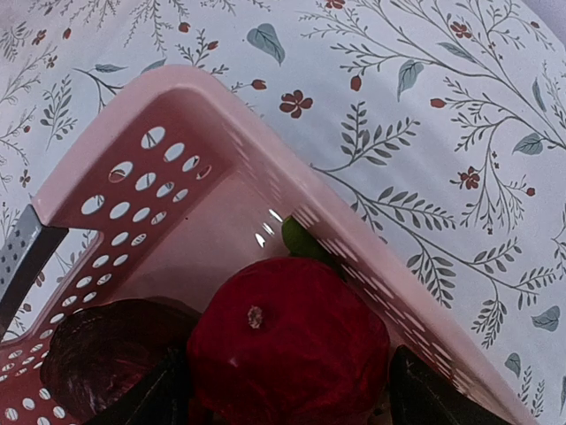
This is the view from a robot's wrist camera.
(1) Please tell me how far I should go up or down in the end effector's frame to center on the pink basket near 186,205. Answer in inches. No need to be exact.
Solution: It's 1 in up in the gripper's frame.
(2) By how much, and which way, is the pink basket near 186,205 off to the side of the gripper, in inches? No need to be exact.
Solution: Close to 2 in to the left.
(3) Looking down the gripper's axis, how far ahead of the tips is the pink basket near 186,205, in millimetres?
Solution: Around 67 mm to go.
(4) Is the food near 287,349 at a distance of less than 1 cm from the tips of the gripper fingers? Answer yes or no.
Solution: no
